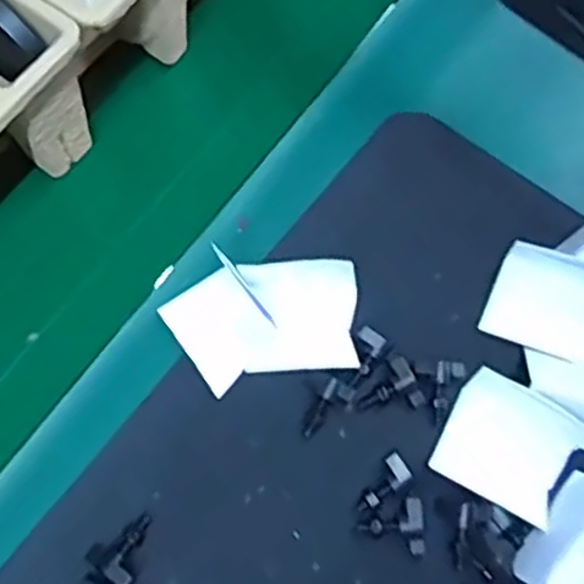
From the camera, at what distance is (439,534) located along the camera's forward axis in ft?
1.278

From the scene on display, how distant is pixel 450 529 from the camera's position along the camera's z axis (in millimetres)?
391

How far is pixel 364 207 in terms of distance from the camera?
0.451 meters

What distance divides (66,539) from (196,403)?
0.292 ft

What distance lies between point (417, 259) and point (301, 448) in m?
0.125

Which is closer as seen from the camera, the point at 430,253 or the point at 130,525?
the point at 130,525

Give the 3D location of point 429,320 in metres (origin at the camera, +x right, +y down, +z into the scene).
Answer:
(0.074, 0.015, 0.432)

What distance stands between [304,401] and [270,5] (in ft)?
0.954

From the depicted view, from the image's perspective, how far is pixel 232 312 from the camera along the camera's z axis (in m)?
0.408

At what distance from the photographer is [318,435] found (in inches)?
15.80

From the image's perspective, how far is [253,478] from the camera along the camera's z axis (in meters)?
0.397

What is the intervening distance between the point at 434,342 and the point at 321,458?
0.088 meters

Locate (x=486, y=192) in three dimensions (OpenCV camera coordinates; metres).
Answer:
(0.108, -0.056, 0.439)

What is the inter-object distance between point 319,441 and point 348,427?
17mm

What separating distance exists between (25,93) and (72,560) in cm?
22.5

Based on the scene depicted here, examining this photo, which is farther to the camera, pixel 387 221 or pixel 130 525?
pixel 387 221

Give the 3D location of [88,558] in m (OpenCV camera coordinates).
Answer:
(-0.098, 0.127, 0.380)

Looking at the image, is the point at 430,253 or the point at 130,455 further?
the point at 430,253

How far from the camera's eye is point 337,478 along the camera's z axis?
0.397 metres

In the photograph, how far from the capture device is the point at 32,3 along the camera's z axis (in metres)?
0.368

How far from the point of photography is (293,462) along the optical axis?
0.398 m
